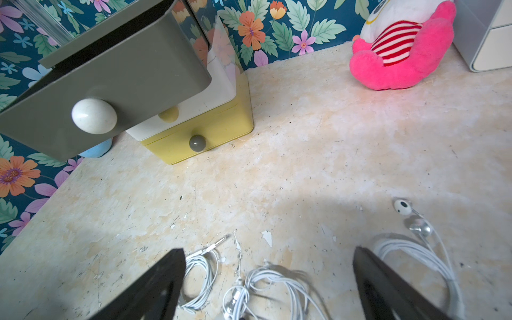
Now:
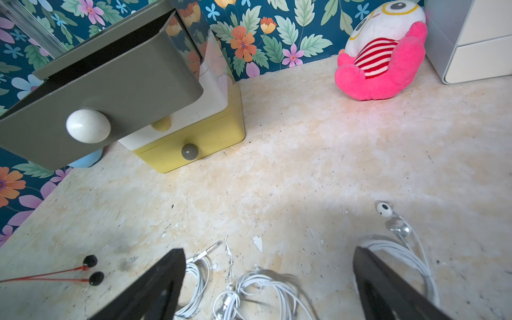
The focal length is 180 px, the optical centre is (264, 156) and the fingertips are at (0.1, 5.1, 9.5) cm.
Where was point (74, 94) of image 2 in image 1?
[79, 82]
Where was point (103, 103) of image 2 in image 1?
[109, 91]
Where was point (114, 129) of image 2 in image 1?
[121, 119]
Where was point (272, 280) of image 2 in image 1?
[282, 276]
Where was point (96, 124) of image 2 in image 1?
[102, 114]
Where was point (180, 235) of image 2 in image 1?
[189, 227]
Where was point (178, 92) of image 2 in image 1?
[185, 81]
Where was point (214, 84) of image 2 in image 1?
[222, 72]
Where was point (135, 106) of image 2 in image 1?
[141, 95]
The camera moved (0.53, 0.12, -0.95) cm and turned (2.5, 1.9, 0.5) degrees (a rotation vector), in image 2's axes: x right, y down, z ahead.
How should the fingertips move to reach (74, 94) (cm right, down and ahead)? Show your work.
Match in image 1: (79, 82)
Lens distortion: small
Corrected for the turn = (79, 82) rotated by (-2.5, -1.9, -0.5) degrees = (69, 90)
Shift in x = 69 - 74 = -5 px, too small to triangulate
Depth by eye: about 15.6 cm
Right of the camera: about -16.6 cm
Down from the camera: about -5.0 cm
Offset = (right, down, depth) - fingertips = (-16.6, -5.0, 15.6) - (0.1, 5.1, 9.5) = (-16.7, -10.1, 6.1) cm
Is that point where the fingertips would close? no
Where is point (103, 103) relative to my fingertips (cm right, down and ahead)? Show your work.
Match in image 1: (109, 91)
Lens distortion: small
Corrected for the turn = (109, 91) rotated by (-2.5, -1.9, -0.5) degrees = (100, 99)
Shift in y = 99 - 103 = -4 px, too small to triangulate
Depth by eye: about 16.5 cm
Right of the camera: about -14.8 cm
Down from the camera: about -4.5 cm
Offset = (right, down, depth) - fingertips = (-14.8, -4.5, 16.5) - (0.1, 5.1, 9.5) = (-14.9, -9.6, 7.0) cm
Is that point where the fingertips would close? no
